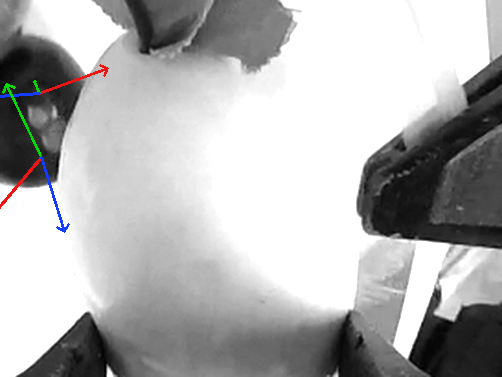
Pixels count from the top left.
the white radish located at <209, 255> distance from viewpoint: 119 millimeters
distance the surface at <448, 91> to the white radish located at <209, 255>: 55 millimeters
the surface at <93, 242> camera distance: 124 millimeters
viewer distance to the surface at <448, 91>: 135 millimeters
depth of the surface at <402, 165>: 137 millimeters
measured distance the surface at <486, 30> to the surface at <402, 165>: 652 millimeters
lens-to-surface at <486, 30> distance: 736 millimeters
